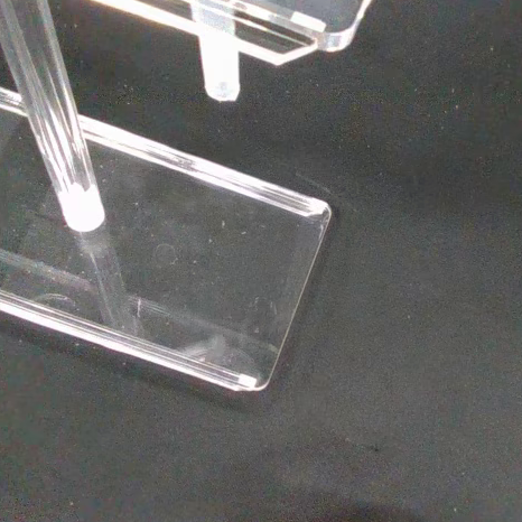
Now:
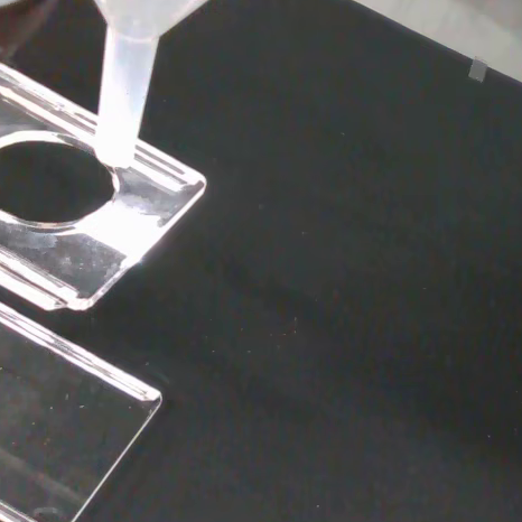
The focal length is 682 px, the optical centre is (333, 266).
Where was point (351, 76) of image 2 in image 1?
out of view
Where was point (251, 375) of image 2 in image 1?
[421, 167]
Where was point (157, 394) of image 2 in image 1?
[323, 207]
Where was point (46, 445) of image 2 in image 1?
[217, 283]
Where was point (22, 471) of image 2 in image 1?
[201, 316]
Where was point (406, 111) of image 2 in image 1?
out of view
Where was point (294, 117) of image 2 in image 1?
out of view
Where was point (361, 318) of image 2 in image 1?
out of view
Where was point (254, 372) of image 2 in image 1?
[424, 163]
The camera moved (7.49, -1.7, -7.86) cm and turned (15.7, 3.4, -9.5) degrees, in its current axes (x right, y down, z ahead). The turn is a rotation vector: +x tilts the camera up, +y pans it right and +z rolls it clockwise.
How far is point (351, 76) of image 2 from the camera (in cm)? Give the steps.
Same point in image 1: out of view, so can't triangulate
Depth by eye: about 68.1 cm
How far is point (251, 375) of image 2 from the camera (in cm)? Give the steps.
Same point in image 1: (421, 167)
Lens distortion: small
With the camera's turn undone = (421, 167) rotated by (-15.7, -3.4, 9.5) degrees = (380, 367)
Disparity in x = 380 - 251 = 129 px
Pixels from centre = 380 - 333 = 47 px
Depth = (focal length * move right - pixels from centre * move ahead) / disparity = (682 * 7.49 - 47 * (-7.86)) / 129 = (5108.18 - (-369.42)) / 129 = 5477.6 / 129 = 42.5 cm
